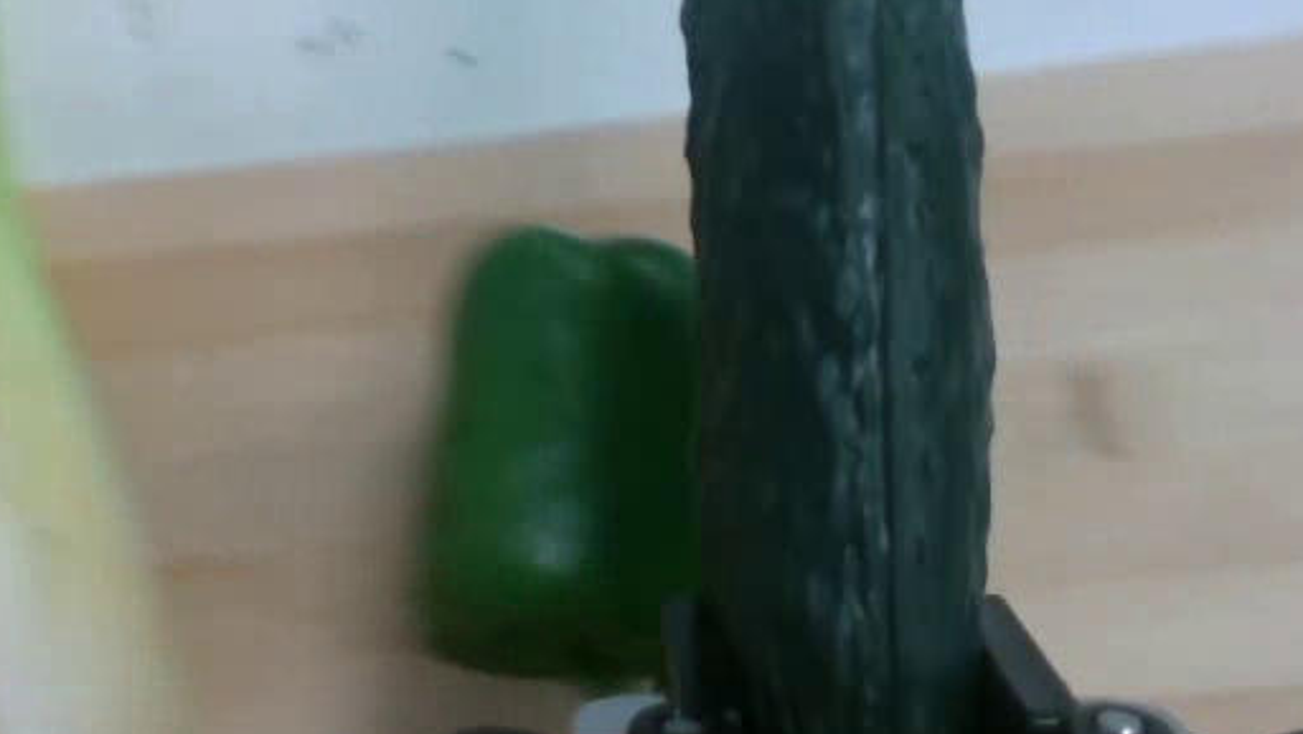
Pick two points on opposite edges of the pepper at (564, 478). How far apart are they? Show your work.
Real span: about 7.9 cm
Opposite edges: (545, 679), (589, 237)
Span in the image = sqrt((589 - 545)^2 + (679 - 237)^2) = 444 px
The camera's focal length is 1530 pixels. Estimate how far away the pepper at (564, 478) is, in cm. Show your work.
Distance = focal length * real span / span in the image = 1530 * 7.9 / 444 = 27.2 cm
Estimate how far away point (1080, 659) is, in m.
0.301
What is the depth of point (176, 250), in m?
0.337
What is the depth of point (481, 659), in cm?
27.4
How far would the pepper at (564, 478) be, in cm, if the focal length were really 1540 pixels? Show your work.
Distance = focal length * real span / span in the image = 1540 * 7.9 / 444 = 27.4 cm
